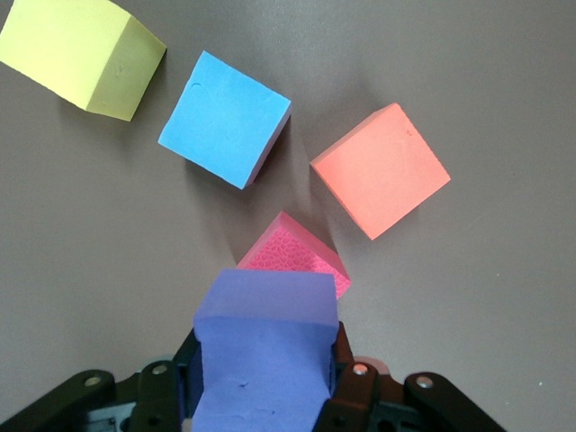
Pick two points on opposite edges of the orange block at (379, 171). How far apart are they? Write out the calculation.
Actual size ≈ 6.2 cm
Opposite edges: (340, 202), (422, 138)
Size in pixels = √((422 − 340)² + (202 − 138)²) = 104 px
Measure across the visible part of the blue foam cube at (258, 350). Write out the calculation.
Actual size ≈ 5.0 cm
Opposite edges: (202, 350), (331, 352)
Size in pixels = √((331 − 202)² + (352 − 350)²) = 129 px
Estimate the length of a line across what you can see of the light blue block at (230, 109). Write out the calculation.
Actual size ≈ 6.0 cm
Opposite edges: (200, 165), (249, 77)
Size in pixels = √((249 − 200)² + (165 − 77)²) = 101 px
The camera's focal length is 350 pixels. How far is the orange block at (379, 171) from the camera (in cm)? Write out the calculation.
Depth = focal length × actual size ÷ size in pixels = 350 × 6.2 ÷ 104 = 20.9 cm
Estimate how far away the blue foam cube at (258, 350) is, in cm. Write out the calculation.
Depth = focal length × actual size ÷ size in pixels = 350 × 5.0 ÷ 129 = 13.6 cm
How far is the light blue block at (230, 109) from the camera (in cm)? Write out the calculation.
Depth = focal length × actual size ÷ size in pixels = 350 × 6.0 ÷ 101 = 20.8 cm
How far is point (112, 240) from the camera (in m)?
0.28
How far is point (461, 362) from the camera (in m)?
0.30
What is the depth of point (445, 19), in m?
0.25
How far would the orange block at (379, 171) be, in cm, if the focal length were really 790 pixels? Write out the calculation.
Depth = focal length × actual size ÷ size in pixels = 790 × 6.2 ÷ 104 = 47.1 cm
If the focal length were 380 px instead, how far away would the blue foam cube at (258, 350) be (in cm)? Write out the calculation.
Depth = focal length × actual size ÷ size in pixels = 380 × 5.0 ÷ 129 = 14.7 cm
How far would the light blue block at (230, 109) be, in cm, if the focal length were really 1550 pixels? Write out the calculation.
Depth = focal length × actual size ÷ size in pixels = 1550 × 6.0 ÷ 101 = 92.1 cm
